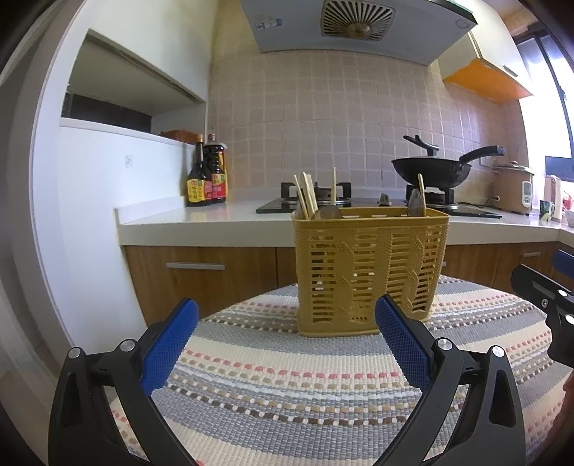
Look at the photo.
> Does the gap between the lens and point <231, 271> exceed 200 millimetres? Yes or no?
Yes
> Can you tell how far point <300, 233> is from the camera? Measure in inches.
In this image, the depth of point <300, 233> is roughly 8.6 inches.
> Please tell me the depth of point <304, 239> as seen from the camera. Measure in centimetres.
Point <304, 239> is at a depth of 22.0 centimetres.
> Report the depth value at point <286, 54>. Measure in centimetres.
From the viewpoint of this photo, point <286, 54> is 79.6 centimetres away.
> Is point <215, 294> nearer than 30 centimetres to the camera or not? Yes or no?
No
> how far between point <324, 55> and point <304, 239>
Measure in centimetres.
distance from point <324, 55> to point <304, 239> is roughly 106.4 centimetres
